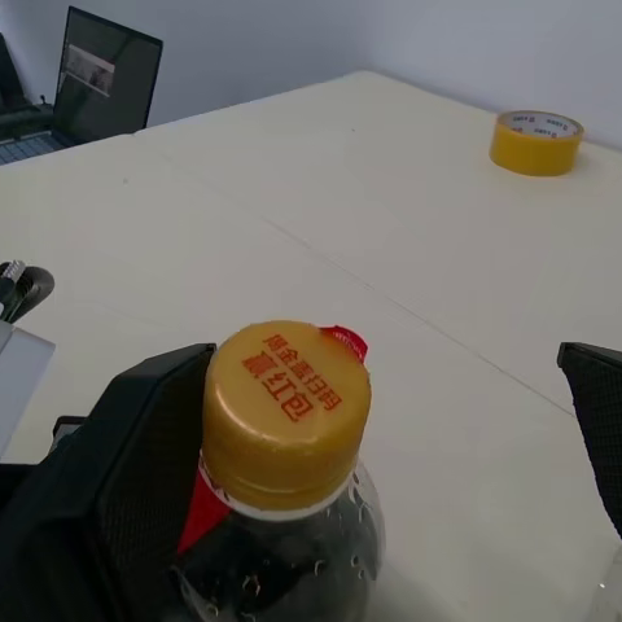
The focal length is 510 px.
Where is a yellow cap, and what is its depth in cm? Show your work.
Pixel: (287, 389)
Opposite edges: (283, 509), (290, 321)
Size in the image = √((290 − 283)² + (509 − 321)²) = 188 px
Real size ≈ 3.3 cm
Depth = focal length × real size ÷ size in the image = 510 × 3.3 ÷ 188 = 9.0 cm
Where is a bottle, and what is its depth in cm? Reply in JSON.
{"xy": [281, 544], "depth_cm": 10.2}
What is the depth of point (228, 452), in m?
0.085
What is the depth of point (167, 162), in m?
0.541
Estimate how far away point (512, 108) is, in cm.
64.4
